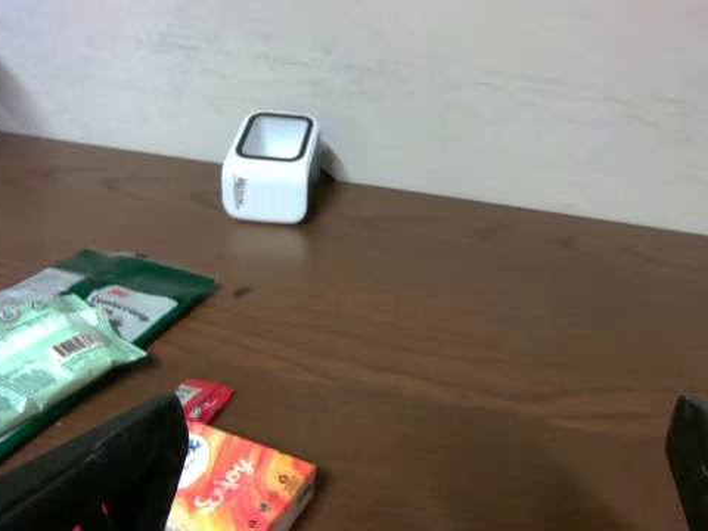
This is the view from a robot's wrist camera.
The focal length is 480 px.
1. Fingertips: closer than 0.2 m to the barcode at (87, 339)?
Nope
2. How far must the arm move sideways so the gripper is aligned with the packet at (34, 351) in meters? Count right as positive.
-0.227
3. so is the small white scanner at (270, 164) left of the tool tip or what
Yep
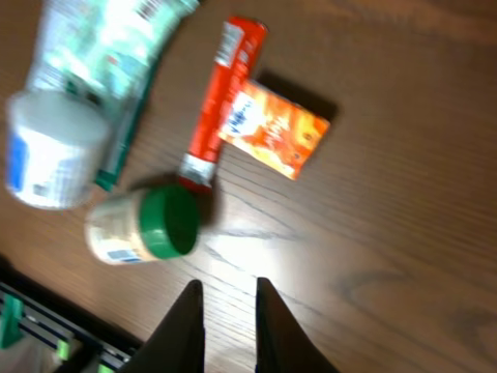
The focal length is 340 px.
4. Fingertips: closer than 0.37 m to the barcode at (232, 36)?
Yep
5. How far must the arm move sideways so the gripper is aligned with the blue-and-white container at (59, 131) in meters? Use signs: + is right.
-0.140
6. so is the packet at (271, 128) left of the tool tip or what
Nope
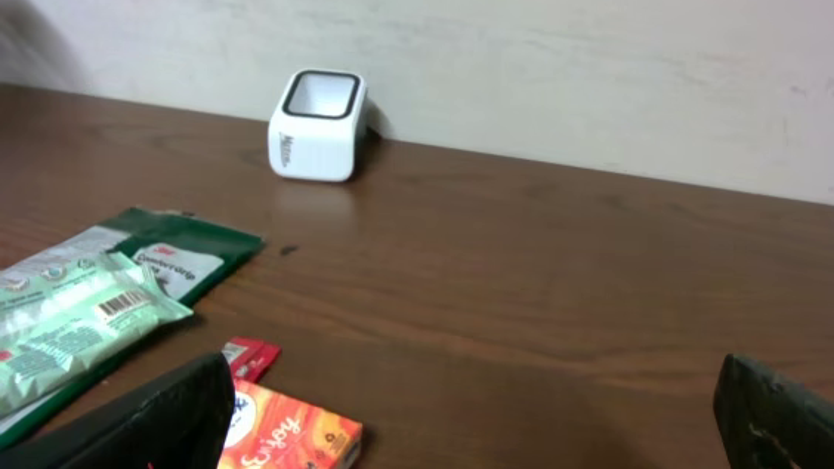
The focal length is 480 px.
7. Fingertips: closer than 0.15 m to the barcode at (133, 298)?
Nope
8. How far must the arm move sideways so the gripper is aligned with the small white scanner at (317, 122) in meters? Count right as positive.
-0.155
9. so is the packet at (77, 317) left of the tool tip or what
Yep
